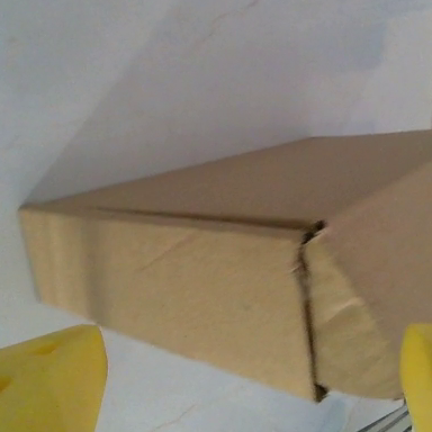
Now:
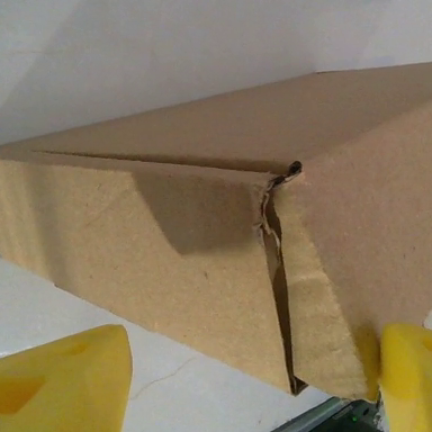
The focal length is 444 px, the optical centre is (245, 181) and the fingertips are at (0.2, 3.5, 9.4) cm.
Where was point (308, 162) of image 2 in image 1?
[330, 219]
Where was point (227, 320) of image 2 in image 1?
[262, 345]
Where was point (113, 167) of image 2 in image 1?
[167, 223]
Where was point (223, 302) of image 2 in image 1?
[260, 329]
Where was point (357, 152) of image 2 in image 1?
[367, 209]
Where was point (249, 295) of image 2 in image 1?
[284, 322]
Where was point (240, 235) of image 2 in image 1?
[278, 276]
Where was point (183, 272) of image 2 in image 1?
[226, 307]
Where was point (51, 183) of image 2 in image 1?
[109, 236]
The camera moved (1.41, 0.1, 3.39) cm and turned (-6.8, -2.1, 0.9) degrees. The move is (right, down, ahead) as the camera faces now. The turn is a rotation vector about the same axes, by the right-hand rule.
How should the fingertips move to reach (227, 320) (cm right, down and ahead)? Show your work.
Same point in image 1: (262, 345)
Lens distortion: small
Corrected for the turn = (262, 345) rotated by (6.8, 2.1, -0.9) degrees = (280, 287)
Shift in x = 280 - 227 = 53 px
Pixels from centre = 280 - 245 = 35 px
Depth = (focal length × move right - pixels from centre × move ahead) / shift = (444 × 1.41 - 35 × 3.39) / 53 = (626.04 - 118.65) / 53 = 507.39 / 53 = 9.6 cm
Right of the camera = (x - centre x) × depth / focal length = (227 - 245) × 9.6 / 444 = -0.4 cm
Down from the camera = (y - centre y) × depth / focal length = (320 - 181) × 9.6 / 444 = 3.0 cm
Offset = (right, down, depth) - fingertips = (-0.4, 3.0, 9.6) - (0.2, 3.5, 9.4) = (-0.6, -0.5, 0.2) cm
Between the fingers? yes
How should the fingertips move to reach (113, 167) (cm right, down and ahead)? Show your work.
Same point in image 1: (167, 223)
Lens distortion: small
Corrected for the turn = (167, 223) rotated by (6.8, 2.1, -0.9) degrees = (184, 171)
Shift in x = 184 - 113 = 71 px
Pixels from centre = 184 - 245 = -61 px
Depth = (focal length × move right - pixels from centre × move ahead) / shift = (444 × 1.41 - (-61) × 3.39) / 71 = (626.04 - (-206.79)) / 71 = 832.83 / 71 = 11.7 cm
Right of the camera = (x - centre x) × depth / focal length = (113 - 245) × 11.7 / 444 = -3.5 cm
Down from the camera = (y - centre y) × depth / focal length = (167 - 181) × 11.7 / 444 = -0.4 cm
Offset = (right, down, depth) - fingertips = (-3.5, -0.4, 11.7) - (0.2, 3.5, 9.4) = (-3.7, -3.9, 2.3) cm
Between the fingers? no
